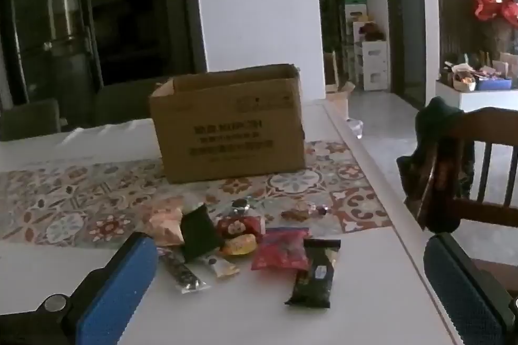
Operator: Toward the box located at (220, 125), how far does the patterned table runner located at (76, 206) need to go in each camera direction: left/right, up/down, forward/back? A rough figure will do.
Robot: 0.26 m right, 0.14 m up and 0.02 m forward.
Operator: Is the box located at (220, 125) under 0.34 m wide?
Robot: Yes.
